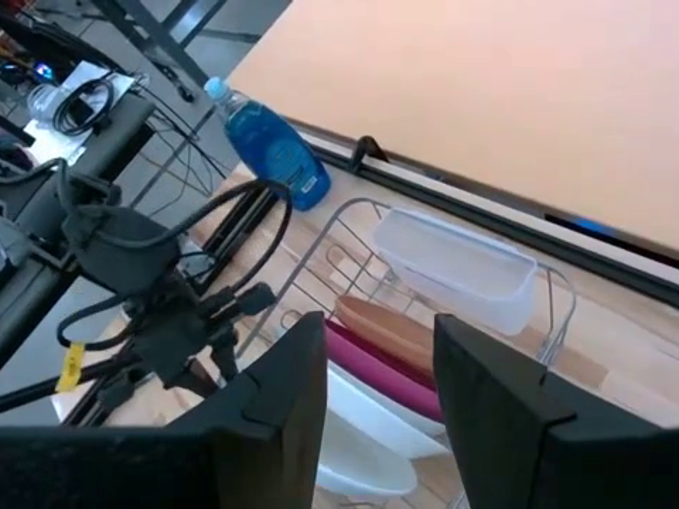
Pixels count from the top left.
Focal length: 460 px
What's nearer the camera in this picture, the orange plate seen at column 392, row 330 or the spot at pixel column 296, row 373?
the spot at pixel column 296, row 373
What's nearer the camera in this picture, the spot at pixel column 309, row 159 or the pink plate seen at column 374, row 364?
the pink plate seen at column 374, row 364
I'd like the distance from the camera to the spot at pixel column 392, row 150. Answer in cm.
~84.2cm
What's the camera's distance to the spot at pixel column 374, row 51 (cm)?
~101.8cm
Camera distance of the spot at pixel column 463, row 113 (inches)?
~31.7in
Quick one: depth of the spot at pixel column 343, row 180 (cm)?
~85.1cm
